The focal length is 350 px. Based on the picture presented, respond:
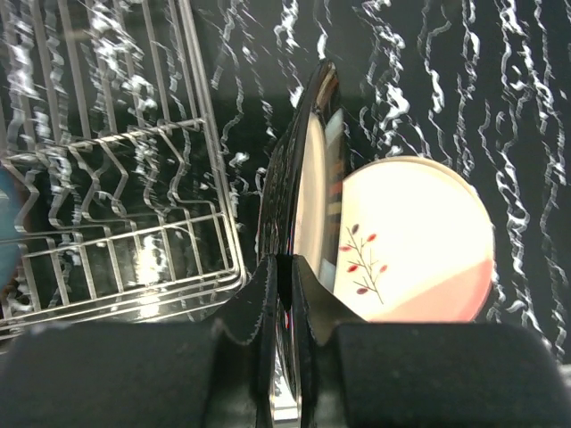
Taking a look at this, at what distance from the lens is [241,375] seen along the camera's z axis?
5.2 cm

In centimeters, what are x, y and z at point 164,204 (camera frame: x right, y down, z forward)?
(-14.6, -1.6, 41.0)

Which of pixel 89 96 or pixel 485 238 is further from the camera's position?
pixel 89 96

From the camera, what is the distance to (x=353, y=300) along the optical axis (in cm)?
37.1

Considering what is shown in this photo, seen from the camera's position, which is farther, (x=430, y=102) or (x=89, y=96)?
(x=430, y=102)

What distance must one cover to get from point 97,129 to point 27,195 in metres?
0.11

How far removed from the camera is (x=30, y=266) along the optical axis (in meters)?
0.40

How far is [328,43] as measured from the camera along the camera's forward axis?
43.0cm

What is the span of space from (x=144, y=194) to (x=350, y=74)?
288 millimetres

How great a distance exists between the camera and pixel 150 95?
0.41m

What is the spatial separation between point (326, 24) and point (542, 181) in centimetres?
33.8

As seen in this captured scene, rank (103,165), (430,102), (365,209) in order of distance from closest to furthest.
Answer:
(365,209) → (103,165) → (430,102)

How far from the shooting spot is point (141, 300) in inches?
15.96

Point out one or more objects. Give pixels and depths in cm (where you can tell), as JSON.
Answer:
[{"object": "cream plate", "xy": [419, 241], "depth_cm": 37.7}, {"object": "black plate", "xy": [308, 160]}]

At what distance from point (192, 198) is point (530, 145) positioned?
1.413ft

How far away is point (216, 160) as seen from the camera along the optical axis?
41.6 centimetres

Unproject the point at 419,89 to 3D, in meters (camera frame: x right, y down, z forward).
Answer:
(0.164, -0.161, 0.436)

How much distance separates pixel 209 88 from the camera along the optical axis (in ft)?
1.37
